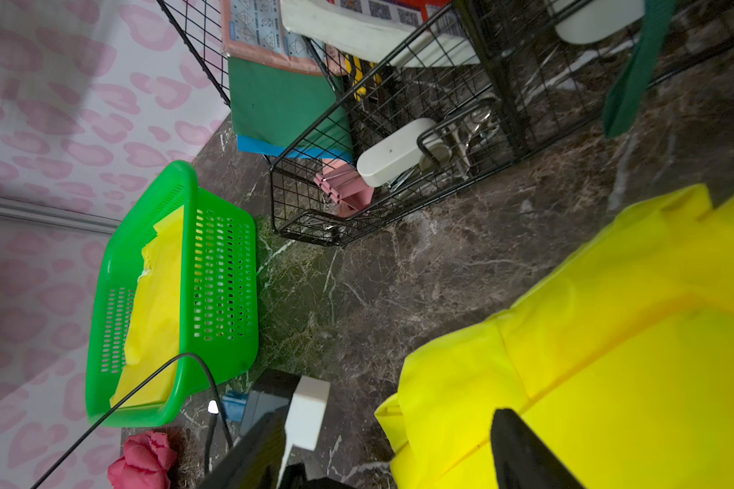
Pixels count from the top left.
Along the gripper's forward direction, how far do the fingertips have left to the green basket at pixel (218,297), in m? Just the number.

0.202

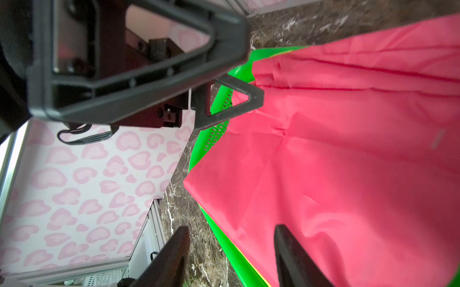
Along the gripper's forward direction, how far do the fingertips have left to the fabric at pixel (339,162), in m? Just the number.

0.052

